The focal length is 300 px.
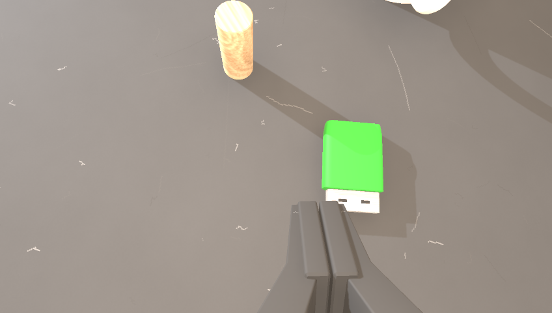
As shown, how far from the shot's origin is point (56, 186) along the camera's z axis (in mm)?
163

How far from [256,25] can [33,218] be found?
17.3cm

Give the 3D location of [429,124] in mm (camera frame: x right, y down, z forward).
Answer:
(98, -20, 190)

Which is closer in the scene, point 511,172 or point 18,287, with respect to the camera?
point 18,287

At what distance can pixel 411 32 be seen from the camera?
20.6cm

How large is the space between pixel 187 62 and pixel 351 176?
0.12 metres

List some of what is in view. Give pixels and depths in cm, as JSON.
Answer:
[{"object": "plug", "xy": [353, 165], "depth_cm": 16.7}, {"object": "cylinder", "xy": [235, 38], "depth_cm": 14.6}]

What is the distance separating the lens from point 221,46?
0.16m

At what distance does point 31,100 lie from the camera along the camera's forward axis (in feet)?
0.57

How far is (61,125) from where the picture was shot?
17.2 cm

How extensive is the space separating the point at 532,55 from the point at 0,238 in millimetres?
350

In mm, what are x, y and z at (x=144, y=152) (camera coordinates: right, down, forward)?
(-76, -2, 171)

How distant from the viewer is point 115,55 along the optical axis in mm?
185

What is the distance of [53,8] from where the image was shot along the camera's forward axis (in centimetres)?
18.9

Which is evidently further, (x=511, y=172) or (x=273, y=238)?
(x=511, y=172)

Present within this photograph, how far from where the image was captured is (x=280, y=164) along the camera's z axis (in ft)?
0.58

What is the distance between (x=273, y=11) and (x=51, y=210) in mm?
180
